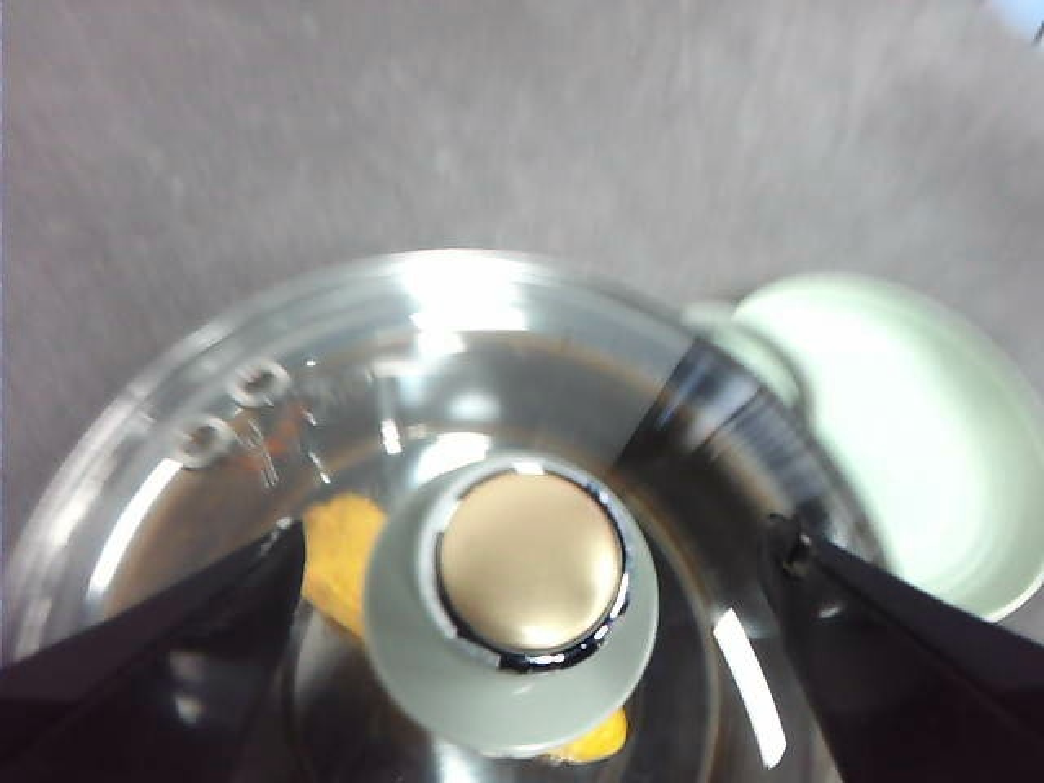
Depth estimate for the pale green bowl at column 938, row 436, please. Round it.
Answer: 42 cm
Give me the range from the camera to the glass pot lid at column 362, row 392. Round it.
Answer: 26 cm
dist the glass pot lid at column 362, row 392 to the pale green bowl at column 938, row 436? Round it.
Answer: 33 cm
